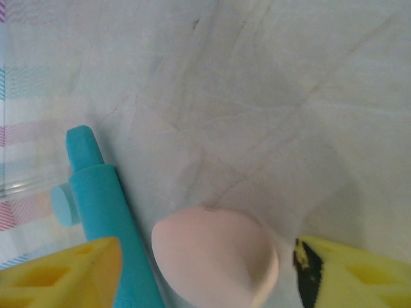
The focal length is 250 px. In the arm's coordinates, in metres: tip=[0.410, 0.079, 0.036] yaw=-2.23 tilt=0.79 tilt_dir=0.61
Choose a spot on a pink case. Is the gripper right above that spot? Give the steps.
Pink case: pixel (215, 257)
Going straight down, the gripper lands at: (209, 248)
Error right in the picture ~ 0.002 m
Error up in the picture ~ -0.002 m
Picture right, in the arm's axes = (cos(yaw), sin(yaw)) = (cos(-2.23), sin(-2.23)) = (-0.612, -0.790)
Picture up, in the arm's axes = (-sin(yaw), cos(yaw)) = (0.790, -0.612)
Move = error right * picture right + error up * picture up = 0.002 * (-0.612, -0.790) + (-0.002) * (0.790, -0.612) = (-0.003, 0.000) m
Target = tip + move = (0.410, 0.079) + (-0.003, 0.000) = (0.407, 0.079) m
Length of the move = sqrt((-0.003)**2 + 0.000**2) = 0.003 m
Lined up (within 0.02 m)? 0.003 < 0.02, so yes
